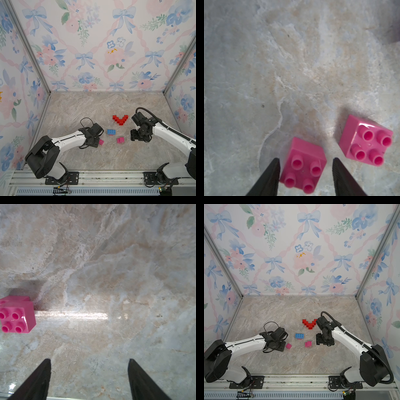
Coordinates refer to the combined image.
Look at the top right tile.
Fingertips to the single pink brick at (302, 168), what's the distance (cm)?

0.9 centimetres

